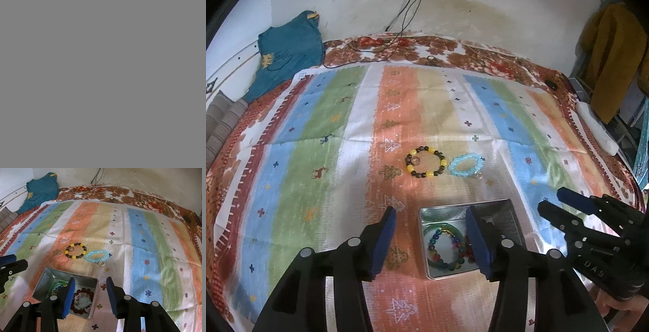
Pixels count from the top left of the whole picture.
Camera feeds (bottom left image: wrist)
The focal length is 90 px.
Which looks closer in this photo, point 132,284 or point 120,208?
point 132,284

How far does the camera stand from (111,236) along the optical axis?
14.93 inches

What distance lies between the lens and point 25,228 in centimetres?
43.7

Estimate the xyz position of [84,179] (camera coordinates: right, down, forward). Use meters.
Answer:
(-0.153, -0.747, 0.782)

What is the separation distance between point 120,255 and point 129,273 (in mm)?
71

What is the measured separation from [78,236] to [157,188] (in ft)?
2.993

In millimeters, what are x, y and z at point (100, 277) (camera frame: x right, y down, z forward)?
(-1, 81, 268)

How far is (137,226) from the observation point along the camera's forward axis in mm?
445

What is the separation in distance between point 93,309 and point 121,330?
0.092 metres

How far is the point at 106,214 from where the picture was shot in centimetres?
51.0

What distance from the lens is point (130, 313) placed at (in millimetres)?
58

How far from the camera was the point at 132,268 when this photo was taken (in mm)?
290

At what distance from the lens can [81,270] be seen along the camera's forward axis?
0.922 feet

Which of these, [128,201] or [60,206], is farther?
[128,201]

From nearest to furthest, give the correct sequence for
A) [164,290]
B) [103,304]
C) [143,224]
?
[103,304] < [164,290] < [143,224]

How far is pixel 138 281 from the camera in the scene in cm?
26.0

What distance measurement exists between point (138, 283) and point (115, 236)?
0.206m

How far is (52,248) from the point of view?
33.3cm

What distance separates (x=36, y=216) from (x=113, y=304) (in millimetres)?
710

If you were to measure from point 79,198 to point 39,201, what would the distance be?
38.3 centimetres

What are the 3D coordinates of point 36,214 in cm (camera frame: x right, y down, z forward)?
(-46.6, -28.0, 55.0)

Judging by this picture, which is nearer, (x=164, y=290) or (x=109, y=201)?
(x=164, y=290)

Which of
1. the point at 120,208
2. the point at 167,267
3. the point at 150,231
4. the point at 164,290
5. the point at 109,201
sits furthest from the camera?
the point at 109,201
